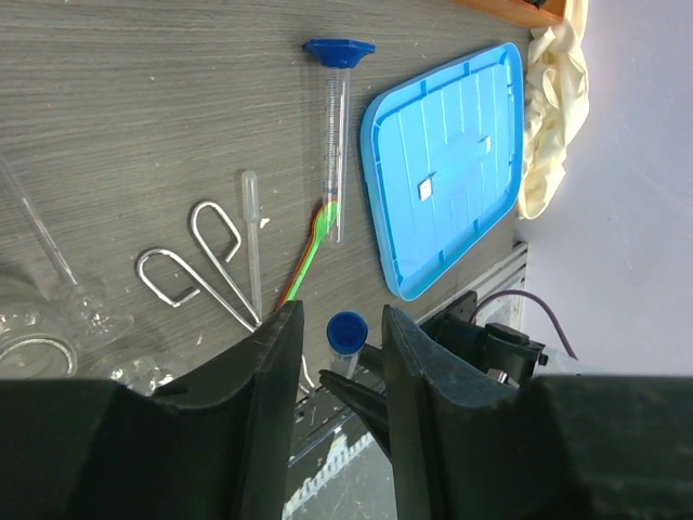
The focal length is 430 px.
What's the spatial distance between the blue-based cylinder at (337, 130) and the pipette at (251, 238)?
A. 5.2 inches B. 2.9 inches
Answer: A
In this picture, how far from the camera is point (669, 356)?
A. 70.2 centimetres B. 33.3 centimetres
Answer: A
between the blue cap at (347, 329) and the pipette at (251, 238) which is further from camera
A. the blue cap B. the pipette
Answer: B
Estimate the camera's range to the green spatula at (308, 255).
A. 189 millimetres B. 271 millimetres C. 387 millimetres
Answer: C
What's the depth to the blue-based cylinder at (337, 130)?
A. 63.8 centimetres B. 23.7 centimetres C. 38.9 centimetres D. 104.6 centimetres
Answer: C
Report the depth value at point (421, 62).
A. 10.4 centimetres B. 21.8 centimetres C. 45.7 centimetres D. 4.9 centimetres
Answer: C
